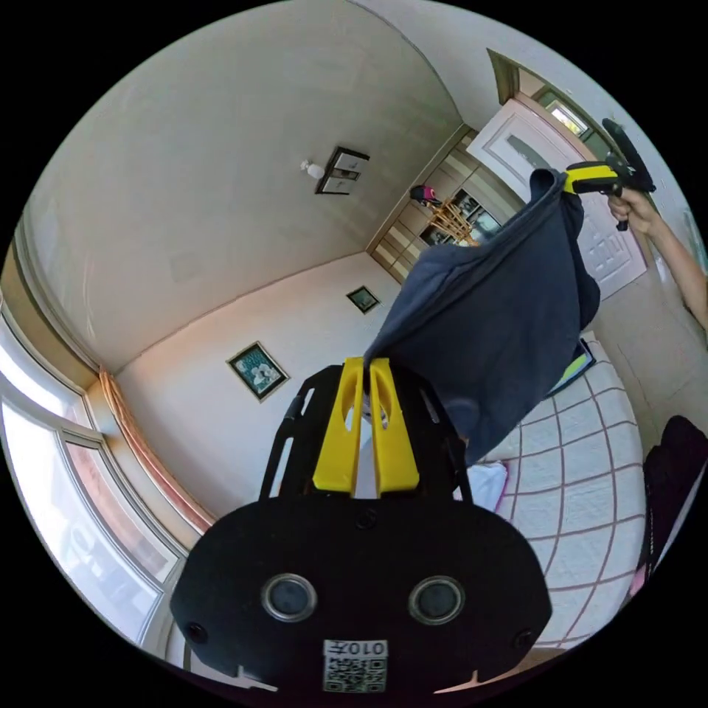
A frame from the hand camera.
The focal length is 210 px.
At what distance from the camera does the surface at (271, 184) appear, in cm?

Estimated at 146.5 cm.

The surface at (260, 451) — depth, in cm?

Maybe 208.2 cm.

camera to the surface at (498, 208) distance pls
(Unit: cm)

Roughly 255.5 cm.

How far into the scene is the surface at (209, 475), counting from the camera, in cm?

That's 168.8 cm.

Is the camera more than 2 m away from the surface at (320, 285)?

Yes.

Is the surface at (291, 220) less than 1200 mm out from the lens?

No.

